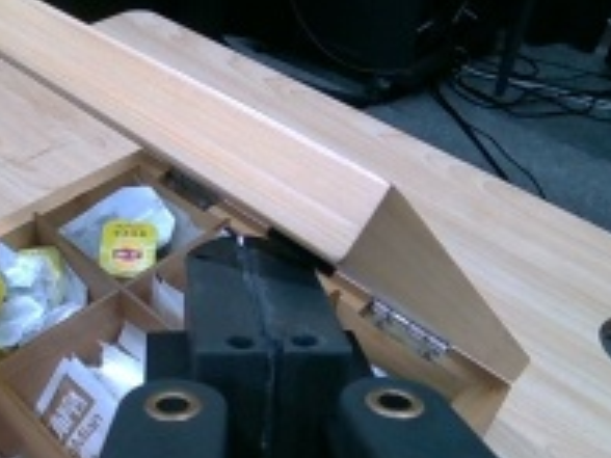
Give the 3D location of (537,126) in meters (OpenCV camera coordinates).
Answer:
(0.598, -0.271, 1.929)

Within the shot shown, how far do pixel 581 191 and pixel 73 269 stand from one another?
1594 millimetres

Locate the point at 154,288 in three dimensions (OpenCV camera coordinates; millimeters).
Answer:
(-70, 27, 306)

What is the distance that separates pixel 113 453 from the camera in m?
0.060

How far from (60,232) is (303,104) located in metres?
0.296

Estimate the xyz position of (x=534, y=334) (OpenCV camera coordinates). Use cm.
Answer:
(12.7, 6.0, 41.2)

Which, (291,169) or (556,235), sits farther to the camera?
(556,235)

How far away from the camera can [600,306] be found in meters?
0.439

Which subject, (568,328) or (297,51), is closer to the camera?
(568,328)

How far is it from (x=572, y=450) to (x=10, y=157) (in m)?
0.403

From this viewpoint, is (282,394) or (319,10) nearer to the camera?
(282,394)

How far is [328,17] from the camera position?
1.783 metres

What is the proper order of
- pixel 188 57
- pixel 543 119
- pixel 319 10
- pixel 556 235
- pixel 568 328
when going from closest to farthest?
pixel 568 328, pixel 556 235, pixel 188 57, pixel 319 10, pixel 543 119

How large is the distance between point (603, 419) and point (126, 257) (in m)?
0.257

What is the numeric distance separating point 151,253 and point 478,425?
6.64 inches

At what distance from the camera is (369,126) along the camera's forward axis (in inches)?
22.30

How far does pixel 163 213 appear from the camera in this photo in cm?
35.0

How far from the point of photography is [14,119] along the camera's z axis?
51.7 cm

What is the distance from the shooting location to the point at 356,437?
67mm

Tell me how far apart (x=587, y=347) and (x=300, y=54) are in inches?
62.06

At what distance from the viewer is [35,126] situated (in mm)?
516

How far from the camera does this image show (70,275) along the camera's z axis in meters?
0.318

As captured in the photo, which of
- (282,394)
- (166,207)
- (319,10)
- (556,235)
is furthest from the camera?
(319,10)
